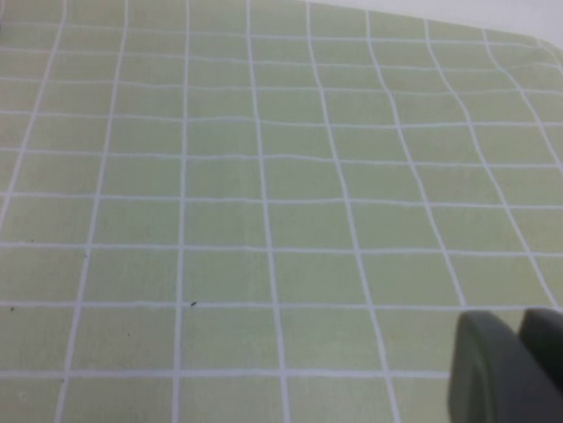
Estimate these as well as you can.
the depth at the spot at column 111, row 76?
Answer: 386 mm
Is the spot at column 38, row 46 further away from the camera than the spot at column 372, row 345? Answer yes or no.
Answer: yes
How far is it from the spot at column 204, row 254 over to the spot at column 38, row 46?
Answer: 197 mm
